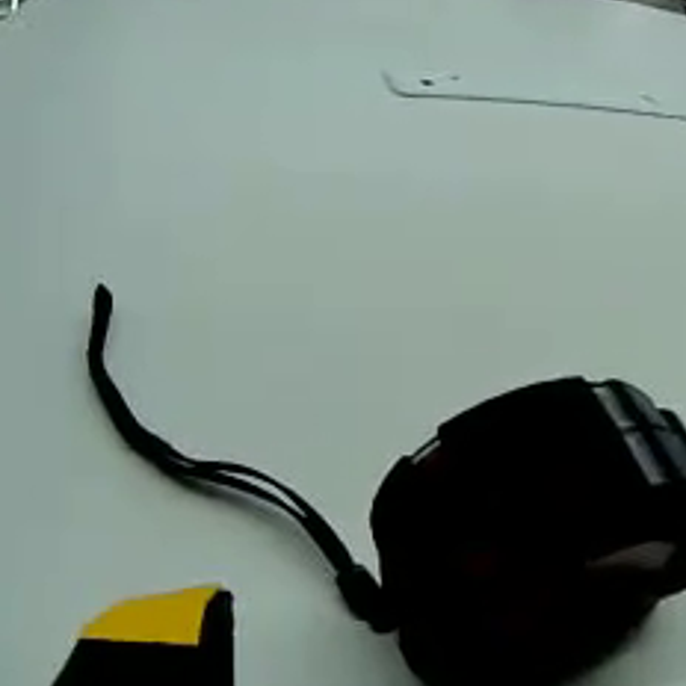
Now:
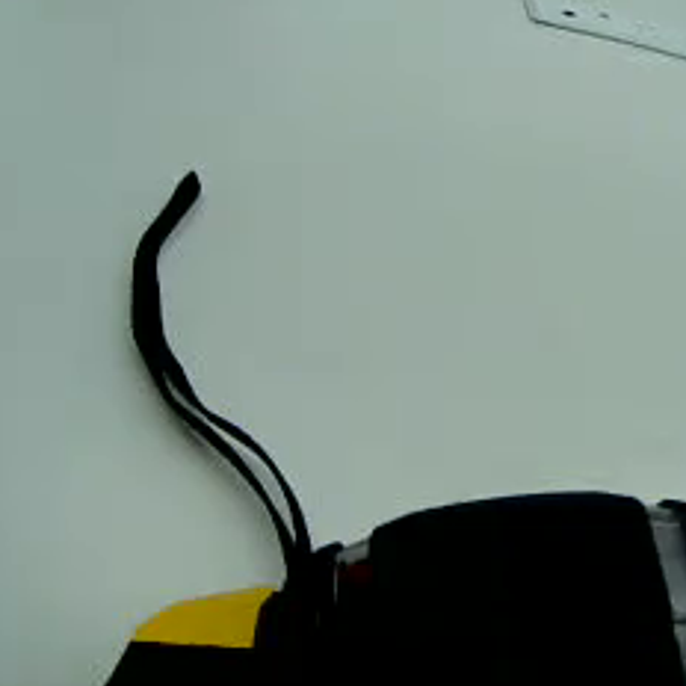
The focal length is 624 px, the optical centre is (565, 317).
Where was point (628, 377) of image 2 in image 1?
[548, 368]
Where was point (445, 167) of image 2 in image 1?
[361, 236]
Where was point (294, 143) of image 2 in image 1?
[233, 238]
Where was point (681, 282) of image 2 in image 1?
[571, 290]
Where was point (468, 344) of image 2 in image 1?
[421, 368]
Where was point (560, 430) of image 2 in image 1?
hidden
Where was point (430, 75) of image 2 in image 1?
[325, 161]
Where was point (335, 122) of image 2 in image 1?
[261, 215]
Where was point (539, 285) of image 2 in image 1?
[462, 314]
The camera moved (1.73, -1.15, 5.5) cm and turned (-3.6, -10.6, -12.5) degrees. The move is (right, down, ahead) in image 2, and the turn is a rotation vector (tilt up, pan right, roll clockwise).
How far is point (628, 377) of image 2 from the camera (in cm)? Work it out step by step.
Same point in image 1: (548, 368)
Lens distortion: small
Corrected for the turn = (548, 368) rotated by (3.6, 10.6, 12.5) degrees = (657, 337)
Shift in y = 337 - 377 = -40 px
Pixels from centre = 337 - 317 = 20 px
Depth = (focal length * move down - pixels from centre * move ahead) / shift = (624 * (-1.15) - 20 * 5.5) / (-40) = (-717.6 - 110) / (-40) = -827.6 / (-40) = 20.7 cm
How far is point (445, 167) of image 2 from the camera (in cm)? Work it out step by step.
Same point in image 1: (361, 236)
Lens distortion: too large to triangulate
Estimated depth ~ 25.2 cm
